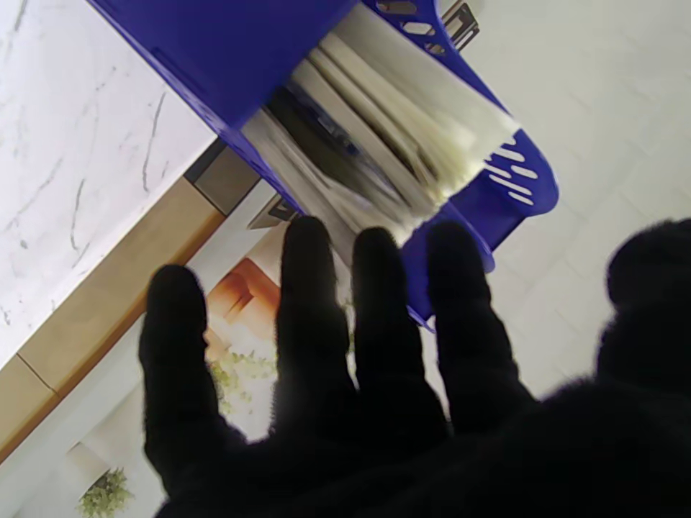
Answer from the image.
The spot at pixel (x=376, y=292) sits 12 cm from the camera.
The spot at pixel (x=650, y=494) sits 5 cm from the camera.
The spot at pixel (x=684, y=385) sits 6 cm from the camera.
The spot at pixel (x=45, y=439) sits 56 cm from the camera.
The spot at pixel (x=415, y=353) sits 11 cm from the camera.
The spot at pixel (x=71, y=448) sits 57 cm from the camera.
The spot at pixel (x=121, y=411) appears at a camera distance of 57 cm.
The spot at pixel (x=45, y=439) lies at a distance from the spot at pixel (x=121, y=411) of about 12 cm.
